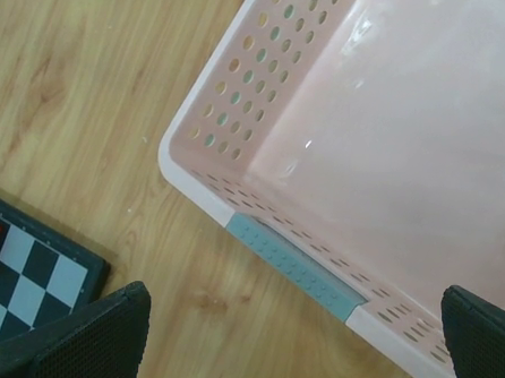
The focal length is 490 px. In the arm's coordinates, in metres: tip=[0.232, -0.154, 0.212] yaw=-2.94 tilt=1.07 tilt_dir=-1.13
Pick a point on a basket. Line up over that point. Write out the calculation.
Basket: at (442, 106)
Where the gripper would land: (388, 299)
Gap right in the picture ≈ 0.023 m
Gap up in the picture ≈ 0.125 m
Picture right, in the arm's axes = (cos(yaw), sin(yaw)) = (cos(-2.94), sin(-2.94)) = (-0.980, -0.200)
Picture up, in the arm's axes = (-sin(yaw), cos(yaw)) = (0.200, -0.980)
Move = gap right · picture right + gap up · picture up = 0.023 · (-0.980, -0.200) + 0.125 · (0.200, -0.980) = (0.002, -0.127) m
Goal = tip + move = (0.232, -0.154) + (0.002, -0.127) = (0.234, -0.281) m
Distance to move = √(0.002² + (-0.127)²) = 0.127 m
Lined up to begin with (within 0.02 m)? 0.127 ≥ 0.02, so no
